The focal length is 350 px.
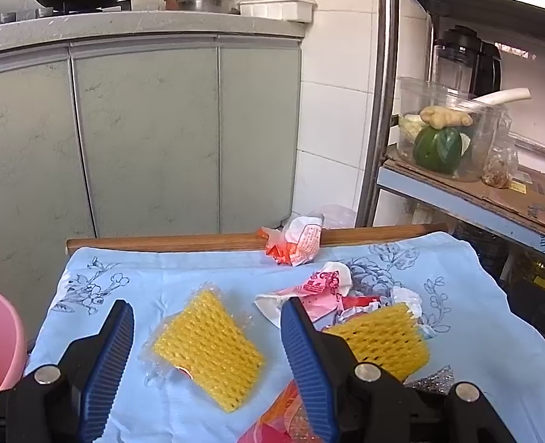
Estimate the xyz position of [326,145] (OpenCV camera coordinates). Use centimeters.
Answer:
(19.1, -26.1, 119.7)

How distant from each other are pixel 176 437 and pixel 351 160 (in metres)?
1.067

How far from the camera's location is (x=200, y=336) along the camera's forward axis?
0.235m

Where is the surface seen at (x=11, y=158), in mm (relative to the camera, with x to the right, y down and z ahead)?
(-495, -123, 531)

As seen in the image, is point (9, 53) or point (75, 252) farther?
point (9, 53)

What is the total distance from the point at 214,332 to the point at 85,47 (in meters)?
0.631

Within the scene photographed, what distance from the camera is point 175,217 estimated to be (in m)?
0.935

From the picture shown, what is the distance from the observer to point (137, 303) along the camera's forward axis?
0.317 m

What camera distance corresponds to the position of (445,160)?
1.928ft

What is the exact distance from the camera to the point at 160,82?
2.433 ft

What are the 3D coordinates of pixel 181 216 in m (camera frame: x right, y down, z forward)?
(-0.252, -0.013, 0.953)

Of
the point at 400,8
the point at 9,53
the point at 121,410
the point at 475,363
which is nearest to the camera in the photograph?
the point at 121,410

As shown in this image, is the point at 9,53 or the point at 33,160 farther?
the point at 33,160

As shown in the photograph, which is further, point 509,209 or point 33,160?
point 33,160

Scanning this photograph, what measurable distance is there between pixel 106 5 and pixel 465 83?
948mm

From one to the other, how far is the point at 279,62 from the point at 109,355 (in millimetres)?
1104

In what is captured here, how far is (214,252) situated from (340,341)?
321 mm

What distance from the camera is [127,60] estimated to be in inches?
25.82

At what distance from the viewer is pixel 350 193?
1207 mm

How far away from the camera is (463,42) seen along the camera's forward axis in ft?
2.147

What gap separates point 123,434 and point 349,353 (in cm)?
19.7

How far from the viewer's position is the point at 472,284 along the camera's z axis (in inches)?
14.91

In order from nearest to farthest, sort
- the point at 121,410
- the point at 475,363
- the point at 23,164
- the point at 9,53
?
the point at 121,410 < the point at 475,363 < the point at 9,53 < the point at 23,164
